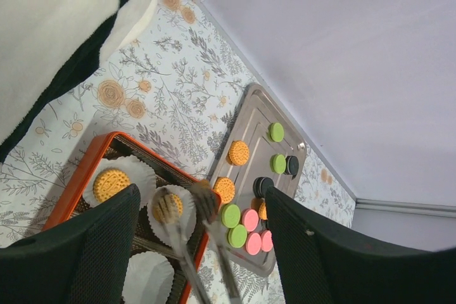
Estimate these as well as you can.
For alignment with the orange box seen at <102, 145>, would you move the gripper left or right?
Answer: left
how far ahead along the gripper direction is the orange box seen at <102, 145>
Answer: about 12.9 centimetres
